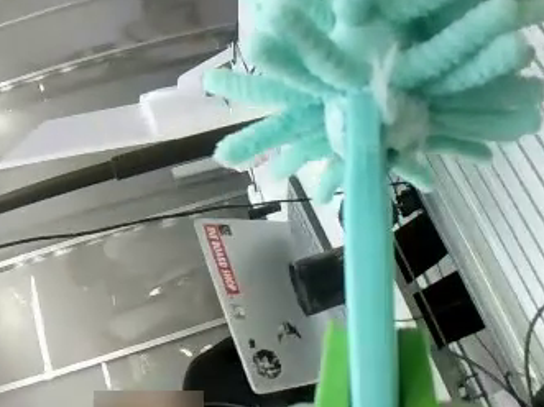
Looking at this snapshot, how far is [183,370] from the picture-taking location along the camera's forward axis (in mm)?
2633

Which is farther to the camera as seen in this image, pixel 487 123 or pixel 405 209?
pixel 405 209

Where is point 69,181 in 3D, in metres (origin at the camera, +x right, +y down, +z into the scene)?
(-0.194, -0.022, 0.546)

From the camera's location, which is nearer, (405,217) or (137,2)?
(405,217)

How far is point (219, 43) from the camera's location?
363.4cm

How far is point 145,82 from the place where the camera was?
3.435m

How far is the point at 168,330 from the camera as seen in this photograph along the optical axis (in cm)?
272.3

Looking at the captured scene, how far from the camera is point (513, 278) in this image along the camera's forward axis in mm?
615

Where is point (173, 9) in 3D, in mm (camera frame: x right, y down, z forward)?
(-674, -1277, 3747)

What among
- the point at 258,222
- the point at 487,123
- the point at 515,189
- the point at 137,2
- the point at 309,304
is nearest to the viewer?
the point at 487,123

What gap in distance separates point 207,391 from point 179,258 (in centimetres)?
124.6

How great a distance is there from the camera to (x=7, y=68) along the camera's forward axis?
3395 mm

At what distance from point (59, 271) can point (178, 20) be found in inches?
70.84

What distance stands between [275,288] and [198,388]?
32.79 inches

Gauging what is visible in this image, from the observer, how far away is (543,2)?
0.433 ft

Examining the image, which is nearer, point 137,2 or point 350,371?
point 350,371

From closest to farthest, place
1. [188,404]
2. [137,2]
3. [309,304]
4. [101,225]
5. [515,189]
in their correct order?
[515,189] < [309,304] < [188,404] < [101,225] < [137,2]

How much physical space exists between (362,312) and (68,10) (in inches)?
158.38

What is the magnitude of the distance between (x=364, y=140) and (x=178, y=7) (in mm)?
3899

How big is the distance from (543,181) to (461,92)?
0.435 m

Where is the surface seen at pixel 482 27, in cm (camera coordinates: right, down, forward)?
(4.7, -4.1, 12.6)

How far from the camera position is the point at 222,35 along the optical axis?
12.025 feet

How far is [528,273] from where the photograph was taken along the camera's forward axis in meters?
0.580
